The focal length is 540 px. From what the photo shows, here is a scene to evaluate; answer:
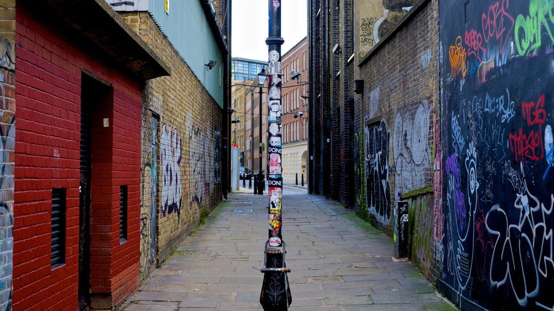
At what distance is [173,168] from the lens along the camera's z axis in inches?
379

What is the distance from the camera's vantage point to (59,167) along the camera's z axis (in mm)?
4609

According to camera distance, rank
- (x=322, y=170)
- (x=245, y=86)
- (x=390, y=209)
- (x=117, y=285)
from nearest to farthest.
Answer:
(x=117, y=285) → (x=390, y=209) → (x=322, y=170) → (x=245, y=86)

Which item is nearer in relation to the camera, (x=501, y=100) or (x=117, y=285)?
(x=501, y=100)

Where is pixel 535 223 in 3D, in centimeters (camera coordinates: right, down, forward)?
(210, 55, 436)

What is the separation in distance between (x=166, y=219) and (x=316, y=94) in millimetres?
20200

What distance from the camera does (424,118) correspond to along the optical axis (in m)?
8.77

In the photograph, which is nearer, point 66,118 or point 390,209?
point 66,118

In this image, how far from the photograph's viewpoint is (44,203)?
4258 mm

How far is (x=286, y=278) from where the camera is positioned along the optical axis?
573 cm

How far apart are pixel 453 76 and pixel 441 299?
274 centimetres

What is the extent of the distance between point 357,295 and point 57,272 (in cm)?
375

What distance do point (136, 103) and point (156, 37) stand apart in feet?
4.31

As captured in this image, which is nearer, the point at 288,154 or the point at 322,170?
the point at 322,170

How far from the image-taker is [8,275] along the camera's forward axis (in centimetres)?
358

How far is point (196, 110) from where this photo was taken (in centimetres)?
1290

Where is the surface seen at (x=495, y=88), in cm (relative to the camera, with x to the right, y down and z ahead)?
(212, -65, 520)

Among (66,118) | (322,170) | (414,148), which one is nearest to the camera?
(66,118)

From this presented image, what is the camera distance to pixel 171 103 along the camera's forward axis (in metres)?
9.41

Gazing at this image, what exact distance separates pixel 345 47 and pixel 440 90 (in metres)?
11.6

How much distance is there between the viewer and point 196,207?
507 inches

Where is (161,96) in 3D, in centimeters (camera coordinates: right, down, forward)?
(-185, -95, 859)

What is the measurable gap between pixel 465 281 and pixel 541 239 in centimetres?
192
